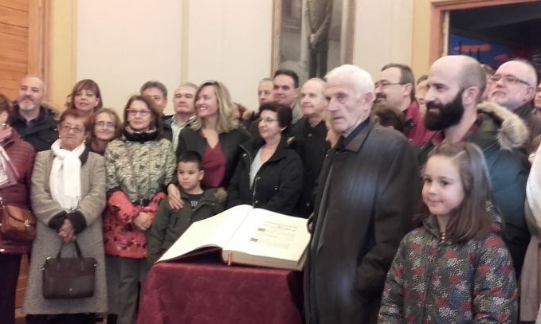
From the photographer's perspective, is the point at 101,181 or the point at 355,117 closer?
the point at 355,117

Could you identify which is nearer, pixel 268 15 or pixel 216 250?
pixel 216 250

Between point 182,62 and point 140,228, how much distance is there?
2.66 meters

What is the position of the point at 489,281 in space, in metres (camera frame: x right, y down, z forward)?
(0.68, 0.37, 2.32)

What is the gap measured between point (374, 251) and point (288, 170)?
1.63m

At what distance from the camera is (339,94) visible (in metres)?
2.97

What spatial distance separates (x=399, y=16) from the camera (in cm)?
945

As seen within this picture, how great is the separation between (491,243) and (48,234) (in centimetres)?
300

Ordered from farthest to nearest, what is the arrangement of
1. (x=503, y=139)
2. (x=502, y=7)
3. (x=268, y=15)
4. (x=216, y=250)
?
(x=502, y=7) → (x=268, y=15) → (x=216, y=250) → (x=503, y=139)

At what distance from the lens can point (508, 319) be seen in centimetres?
232

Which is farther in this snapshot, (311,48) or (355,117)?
(311,48)

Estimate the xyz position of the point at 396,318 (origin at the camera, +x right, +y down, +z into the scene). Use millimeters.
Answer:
(423, 528, 2520)

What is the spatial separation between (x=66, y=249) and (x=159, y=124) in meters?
0.99

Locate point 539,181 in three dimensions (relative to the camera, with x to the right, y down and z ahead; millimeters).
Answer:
(859, 64, 2387)

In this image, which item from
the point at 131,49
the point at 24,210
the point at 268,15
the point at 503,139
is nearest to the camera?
the point at 503,139

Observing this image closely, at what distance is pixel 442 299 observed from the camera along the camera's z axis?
2.38 meters

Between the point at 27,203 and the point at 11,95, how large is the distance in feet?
5.14

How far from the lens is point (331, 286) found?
2.91 meters

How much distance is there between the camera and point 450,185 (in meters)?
2.42

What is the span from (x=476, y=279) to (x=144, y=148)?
2890 millimetres

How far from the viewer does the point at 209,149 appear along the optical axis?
15.7 ft

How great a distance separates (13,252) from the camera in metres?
4.46

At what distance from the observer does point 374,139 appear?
2.96 m
